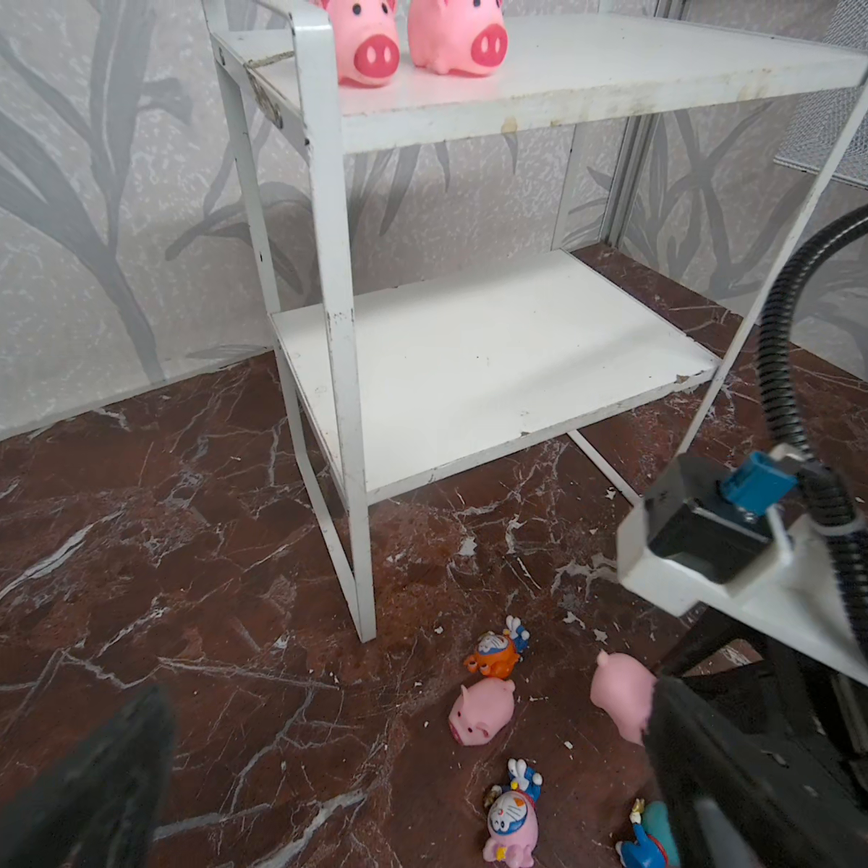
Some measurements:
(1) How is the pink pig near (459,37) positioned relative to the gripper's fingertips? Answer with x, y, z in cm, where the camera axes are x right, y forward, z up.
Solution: 1.9, 9.1, 19.1
